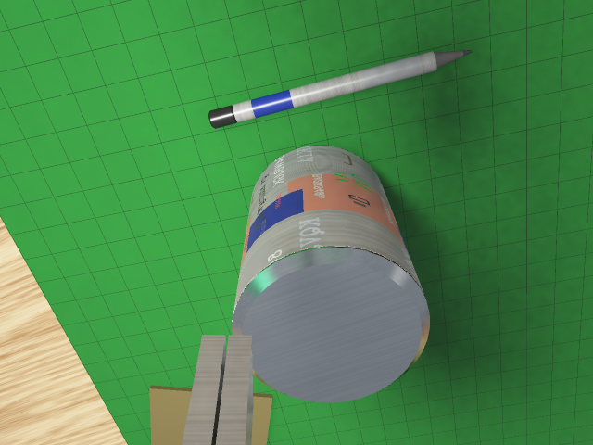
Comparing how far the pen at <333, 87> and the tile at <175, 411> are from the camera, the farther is the tile.
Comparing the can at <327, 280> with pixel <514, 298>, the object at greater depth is pixel <514, 298>.
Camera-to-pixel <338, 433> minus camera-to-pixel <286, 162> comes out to 121 millimetres.
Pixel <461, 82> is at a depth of 252 millimetres.
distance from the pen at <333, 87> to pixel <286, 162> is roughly 42 millimetres
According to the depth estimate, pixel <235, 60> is 246 millimetres from the camera.
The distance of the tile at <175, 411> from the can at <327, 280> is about 233 millimetres.
